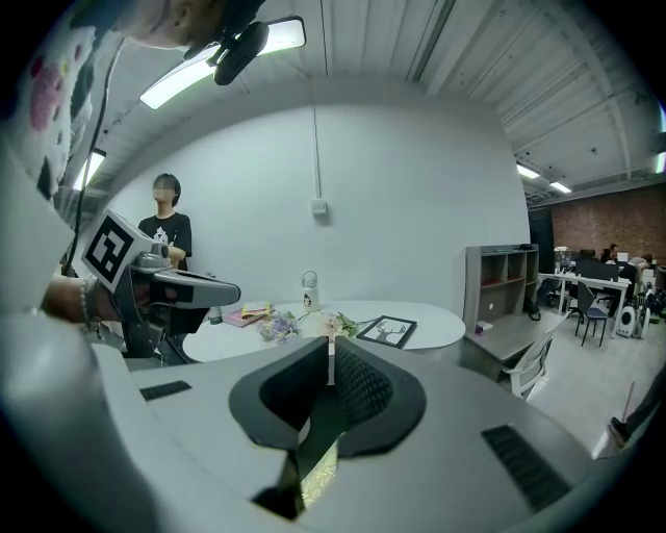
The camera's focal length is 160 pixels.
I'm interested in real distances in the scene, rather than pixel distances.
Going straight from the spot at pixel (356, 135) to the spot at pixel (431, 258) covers 94.6 cm.
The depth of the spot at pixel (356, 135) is 87.4 cm.
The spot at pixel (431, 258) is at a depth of 90.8 cm.
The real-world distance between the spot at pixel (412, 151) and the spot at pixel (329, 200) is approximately 67.4 cm.
